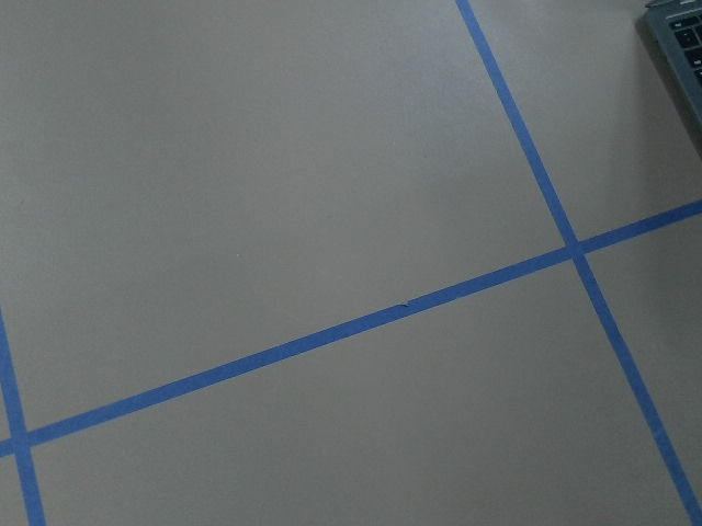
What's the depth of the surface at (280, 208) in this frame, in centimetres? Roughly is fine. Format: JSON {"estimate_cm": 38}
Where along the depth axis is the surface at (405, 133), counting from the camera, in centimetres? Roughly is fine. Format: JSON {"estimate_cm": 39}
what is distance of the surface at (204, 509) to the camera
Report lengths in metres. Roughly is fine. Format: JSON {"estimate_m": 0.33}
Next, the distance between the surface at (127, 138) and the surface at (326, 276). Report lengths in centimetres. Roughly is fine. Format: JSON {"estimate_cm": 18}
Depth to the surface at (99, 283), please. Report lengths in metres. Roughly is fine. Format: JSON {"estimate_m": 0.36}
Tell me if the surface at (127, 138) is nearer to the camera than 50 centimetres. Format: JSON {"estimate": true}
